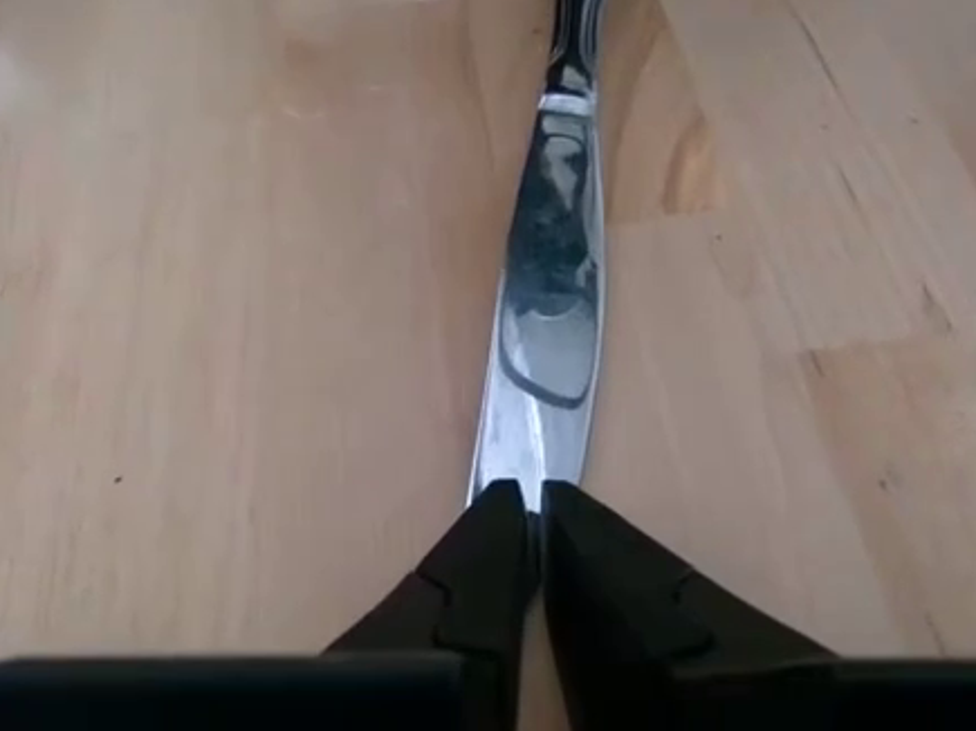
To center the silver knife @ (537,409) on the tool axis, the gripper moves 0.1cm right and 1.3cm up.
Counting only the direction the gripper points, the silver knife is ahead of the jaw tips by 1.2cm.
